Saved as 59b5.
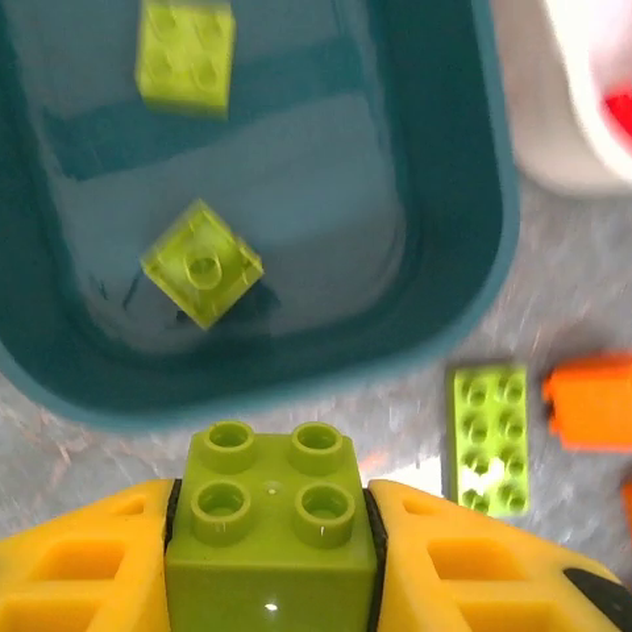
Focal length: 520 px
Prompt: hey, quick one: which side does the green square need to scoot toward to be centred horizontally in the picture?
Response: right

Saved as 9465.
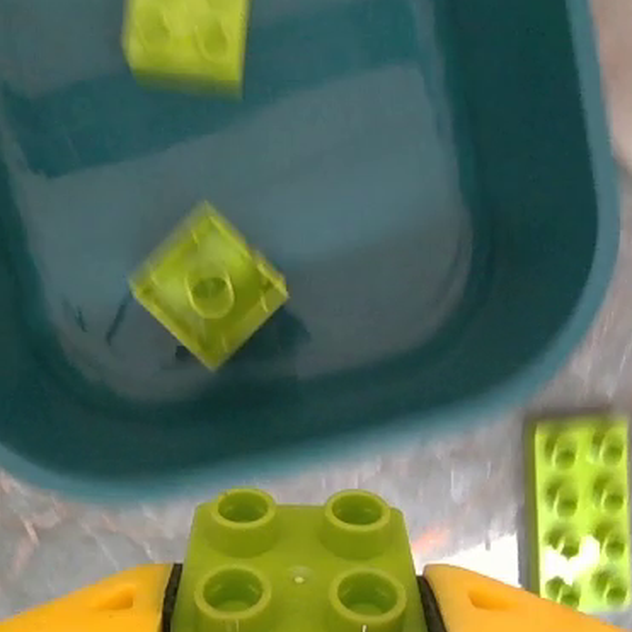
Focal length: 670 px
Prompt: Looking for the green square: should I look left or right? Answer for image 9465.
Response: left

